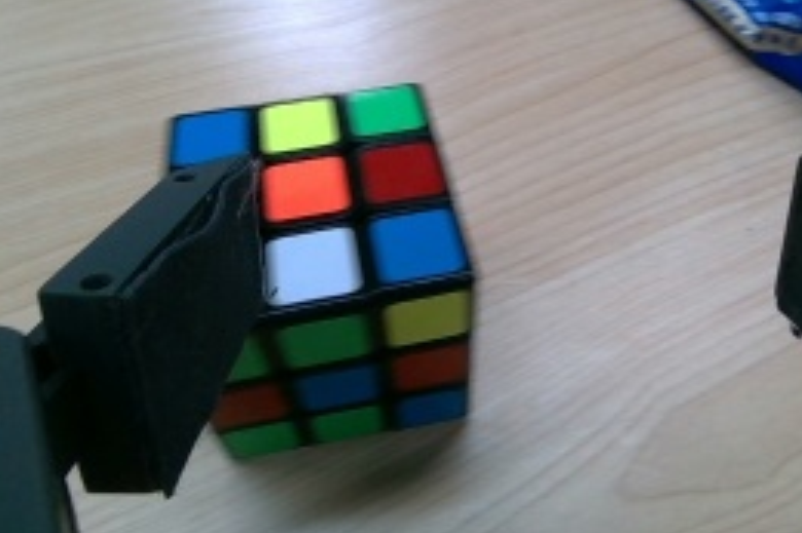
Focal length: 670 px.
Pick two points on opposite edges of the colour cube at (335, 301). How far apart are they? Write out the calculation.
True size: about 7.5 cm
Edges: (301, 101), (359, 434)
Apparent size = sqrt((359 - 301)^2 + (434 - 101)^2) = 338 px
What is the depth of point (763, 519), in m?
0.144
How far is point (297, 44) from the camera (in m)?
0.255
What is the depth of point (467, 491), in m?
0.147
